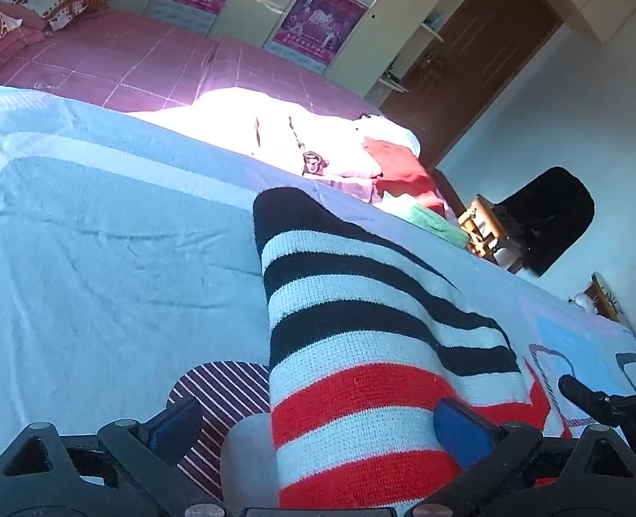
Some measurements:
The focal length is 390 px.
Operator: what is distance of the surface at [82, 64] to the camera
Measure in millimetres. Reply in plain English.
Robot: Measured from the camera, the surface at [82, 64] is 878 mm away.
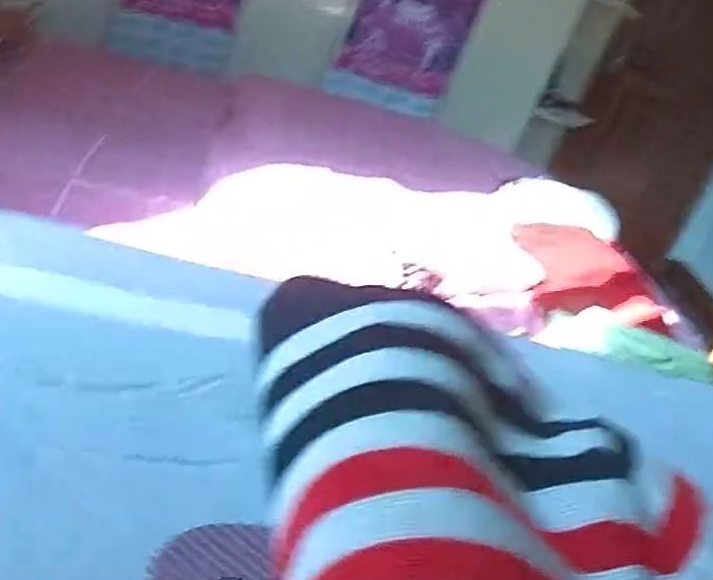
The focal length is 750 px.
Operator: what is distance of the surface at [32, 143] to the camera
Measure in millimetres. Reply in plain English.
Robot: Measured from the camera, the surface at [32, 143] is 1264 mm away.
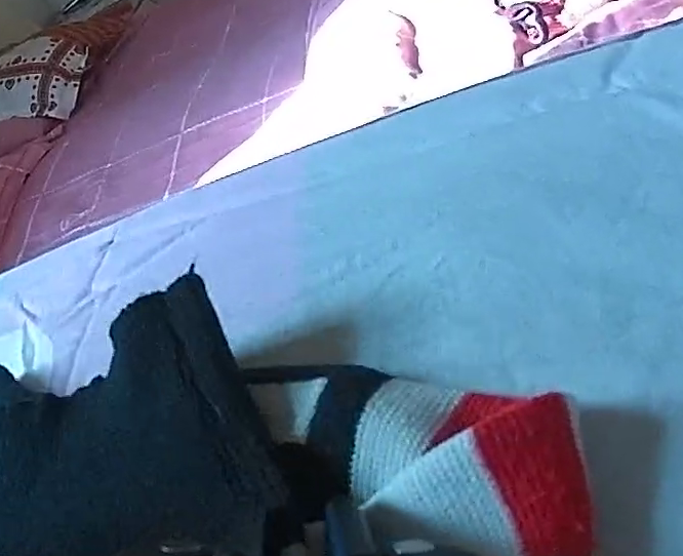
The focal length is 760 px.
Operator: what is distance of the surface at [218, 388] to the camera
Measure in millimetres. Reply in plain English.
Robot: Measured from the camera, the surface at [218, 388] is 179 mm away.
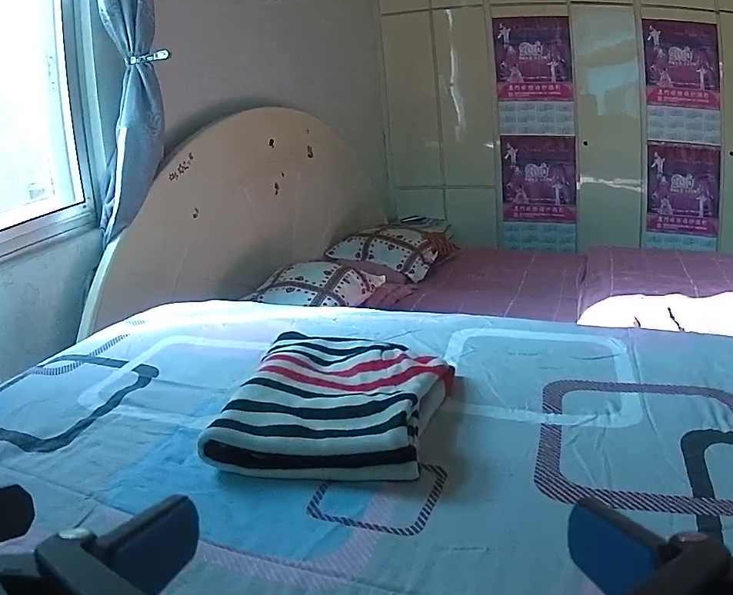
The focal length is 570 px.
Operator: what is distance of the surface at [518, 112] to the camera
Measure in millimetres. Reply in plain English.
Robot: Measured from the camera, the surface at [518, 112] is 2706 mm away.
